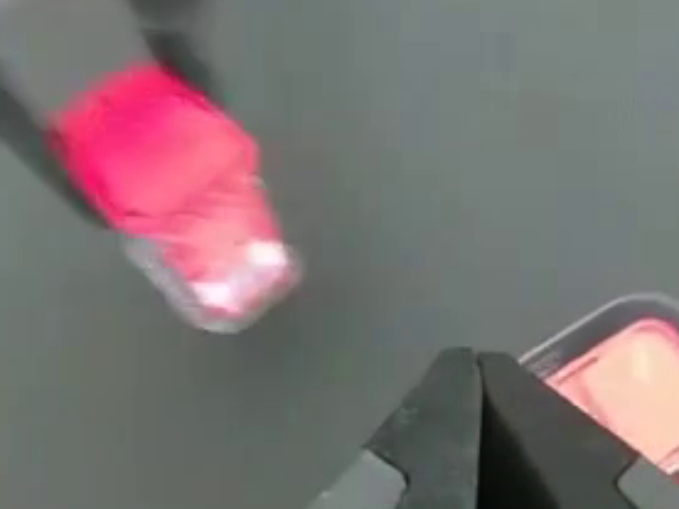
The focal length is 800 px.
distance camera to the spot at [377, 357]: 0.374 metres
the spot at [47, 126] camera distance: 0.258 metres
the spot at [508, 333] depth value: 0.367 metres
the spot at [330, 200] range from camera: 0.411 metres
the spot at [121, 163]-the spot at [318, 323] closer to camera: the spot at [121, 163]
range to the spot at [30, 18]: 0.498 metres
